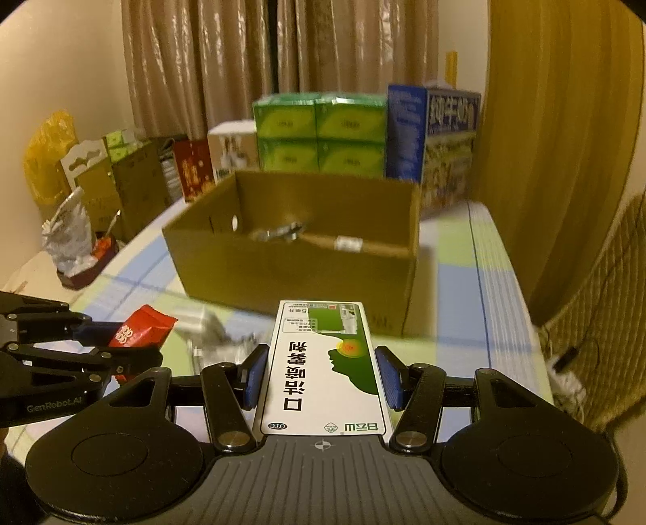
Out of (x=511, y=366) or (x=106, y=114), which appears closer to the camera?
(x=511, y=366)

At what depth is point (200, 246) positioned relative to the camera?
1.212ft

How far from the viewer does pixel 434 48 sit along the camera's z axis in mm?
1034

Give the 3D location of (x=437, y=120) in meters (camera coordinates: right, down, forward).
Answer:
(0.215, -0.295, 0.480)

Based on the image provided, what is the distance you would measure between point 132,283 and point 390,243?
486mm

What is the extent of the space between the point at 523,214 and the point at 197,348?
2.624 ft

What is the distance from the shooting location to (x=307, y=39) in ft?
3.69

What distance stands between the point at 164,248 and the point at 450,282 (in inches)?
21.63

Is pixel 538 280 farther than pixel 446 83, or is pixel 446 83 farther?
pixel 446 83

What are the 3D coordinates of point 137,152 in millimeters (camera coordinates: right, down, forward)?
(-849, -576, 1109)

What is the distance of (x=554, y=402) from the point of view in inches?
20.59

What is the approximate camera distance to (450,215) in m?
0.63

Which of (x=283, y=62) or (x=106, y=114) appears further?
(x=106, y=114)

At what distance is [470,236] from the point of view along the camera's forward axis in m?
0.56

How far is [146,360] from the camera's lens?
0.566 ft

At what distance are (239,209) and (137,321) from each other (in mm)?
409

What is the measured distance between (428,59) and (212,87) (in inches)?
44.46

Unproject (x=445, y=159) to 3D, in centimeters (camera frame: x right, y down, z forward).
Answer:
(25.4, -24.5, 55.3)

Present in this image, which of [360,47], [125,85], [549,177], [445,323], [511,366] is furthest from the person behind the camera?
[125,85]

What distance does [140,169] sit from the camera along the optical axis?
3.776 feet

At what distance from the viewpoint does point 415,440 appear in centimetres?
5.6

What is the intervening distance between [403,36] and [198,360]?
4.898 feet

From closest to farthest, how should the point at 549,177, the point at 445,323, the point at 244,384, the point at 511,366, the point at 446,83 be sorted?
1. the point at 244,384
2. the point at 511,366
3. the point at 445,323
4. the point at 549,177
5. the point at 446,83
